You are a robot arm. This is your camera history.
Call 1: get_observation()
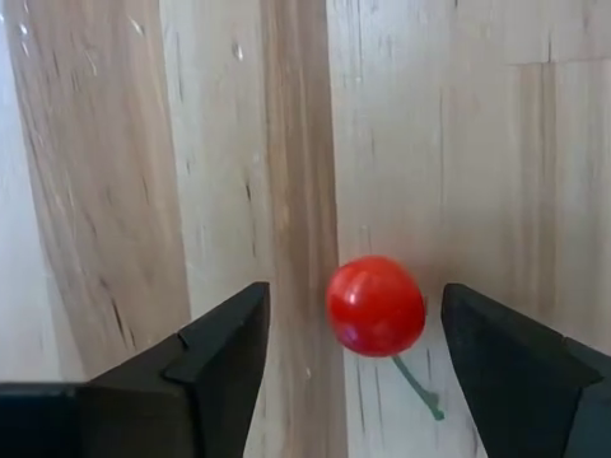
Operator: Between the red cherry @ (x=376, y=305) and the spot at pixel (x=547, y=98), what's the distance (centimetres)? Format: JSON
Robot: {"result_cm": 6.8}
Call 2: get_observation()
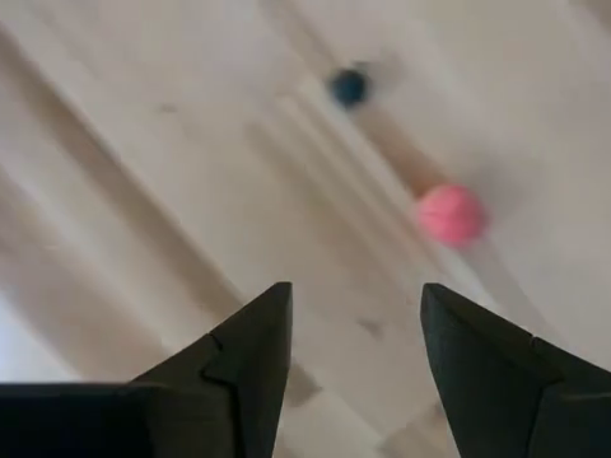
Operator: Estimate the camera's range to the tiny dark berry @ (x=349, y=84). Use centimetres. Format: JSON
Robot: {"result_cm": 16.2}
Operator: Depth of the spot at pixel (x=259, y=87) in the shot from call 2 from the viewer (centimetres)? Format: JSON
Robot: {"result_cm": 17.2}
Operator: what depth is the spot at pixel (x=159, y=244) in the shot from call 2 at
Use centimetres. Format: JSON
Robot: {"result_cm": 18.5}
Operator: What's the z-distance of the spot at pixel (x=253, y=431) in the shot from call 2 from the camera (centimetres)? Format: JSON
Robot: {"result_cm": 6.8}
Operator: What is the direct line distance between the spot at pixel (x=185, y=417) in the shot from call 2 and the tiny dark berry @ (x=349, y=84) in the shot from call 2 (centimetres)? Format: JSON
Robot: {"result_cm": 14.6}
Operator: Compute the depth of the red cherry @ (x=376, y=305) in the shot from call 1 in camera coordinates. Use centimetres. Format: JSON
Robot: {"result_cm": 9.6}
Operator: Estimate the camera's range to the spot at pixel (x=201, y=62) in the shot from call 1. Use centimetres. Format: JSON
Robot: {"result_cm": 11.0}
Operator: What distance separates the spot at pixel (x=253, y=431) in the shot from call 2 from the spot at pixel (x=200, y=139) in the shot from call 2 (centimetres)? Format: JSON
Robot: {"result_cm": 13.5}
